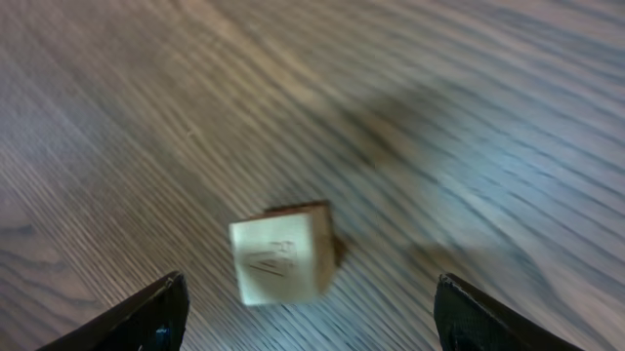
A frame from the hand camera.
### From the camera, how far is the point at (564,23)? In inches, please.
Estimated at 4.4 inches.

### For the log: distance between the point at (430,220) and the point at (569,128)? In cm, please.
I'd say 5.9 centimetres.

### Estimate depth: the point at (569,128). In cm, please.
The depth is 11.2 centimetres.

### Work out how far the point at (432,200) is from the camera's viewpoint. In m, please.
0.125 metres.

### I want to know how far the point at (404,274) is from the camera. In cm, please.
Roughly 12.7 centimetres from the viewpoint.

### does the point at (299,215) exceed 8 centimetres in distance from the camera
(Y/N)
Y

